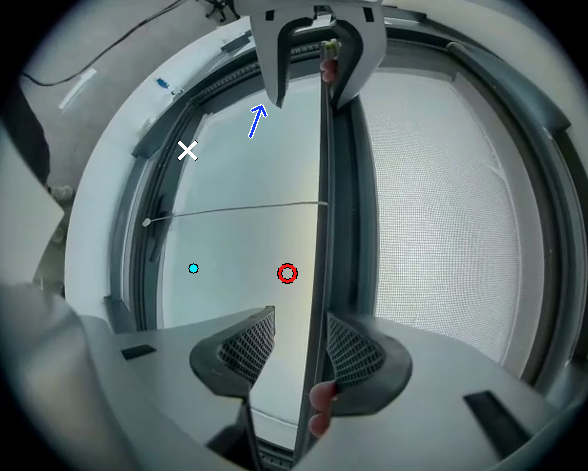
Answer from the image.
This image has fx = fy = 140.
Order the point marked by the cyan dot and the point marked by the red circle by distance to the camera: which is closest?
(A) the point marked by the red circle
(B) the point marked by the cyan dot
(A)
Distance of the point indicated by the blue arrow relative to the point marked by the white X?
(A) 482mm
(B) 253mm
(B)
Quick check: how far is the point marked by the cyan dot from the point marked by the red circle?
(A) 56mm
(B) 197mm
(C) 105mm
(B)
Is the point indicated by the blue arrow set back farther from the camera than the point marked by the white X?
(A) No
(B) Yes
(A)
